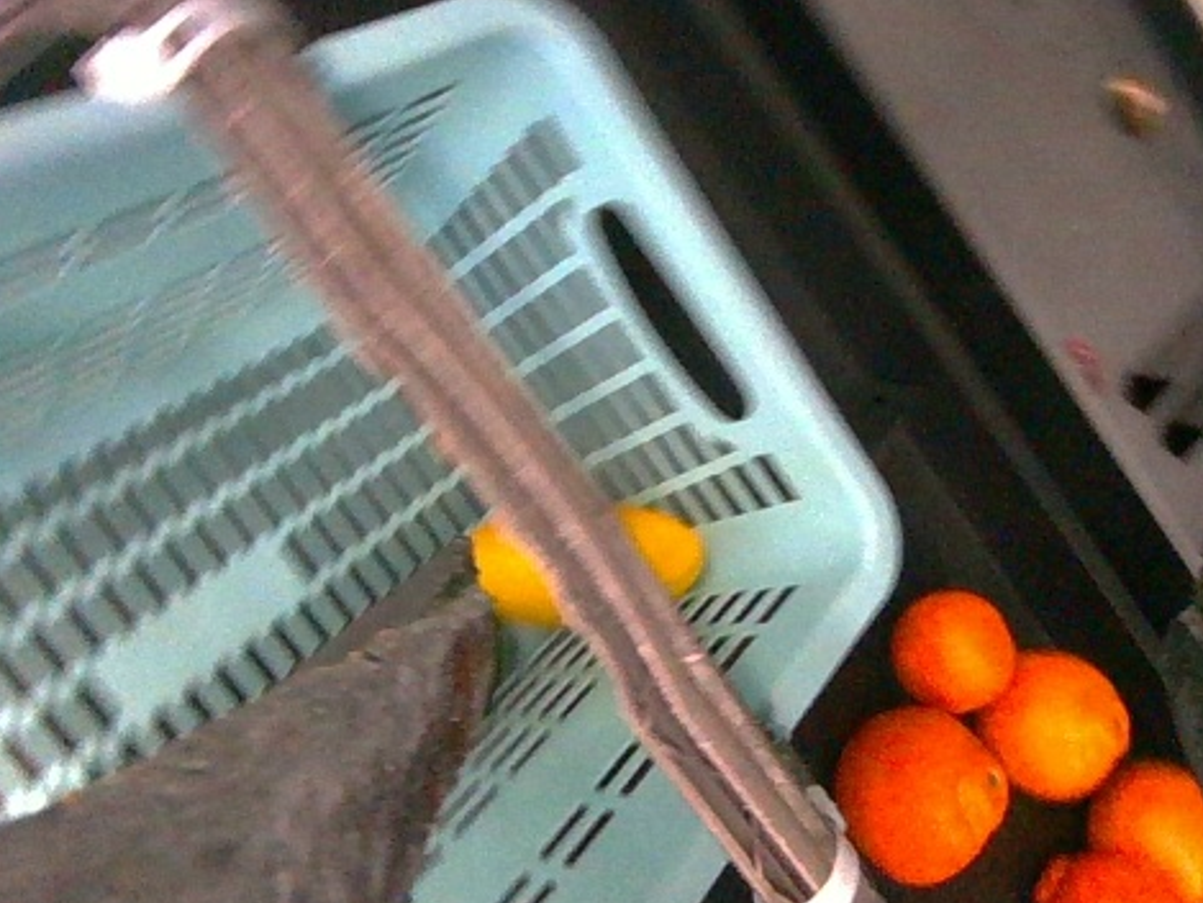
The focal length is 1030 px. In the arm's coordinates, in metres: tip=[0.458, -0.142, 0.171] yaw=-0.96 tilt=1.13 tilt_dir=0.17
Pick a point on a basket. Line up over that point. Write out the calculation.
Basket: pixel (701, 514)
Going straight down, the gripper lands at: (21, 762)
Error right in the image ≈ 0.232 m
Error up in the image ≈ 0.124 m
Image right, in the arm's axes = (cos(yaw), sin(yaw)) = (cos(-0.96), sin(-0.96)) = (0.574, -0.819)
Image up, in the arm's axes = (-sin(yaw), cos(yaw)) = (0.819, 0.574)
Move = error right * image right + error up * image up = 0.232 * (0.574, -0.819) + 0.124 * (0.819, 0.574) = (0.235, -0.119) m
Goal = tip + move = (0.458, -0.142) + (0.235, -0.119) = (0.693, -0.261) m
Length of the move = sqrt(0.235^2 + (-0.119)^2) = 0.263 m
Lined up already (within 0.02 m)? 0.263 >= 0.02, so no
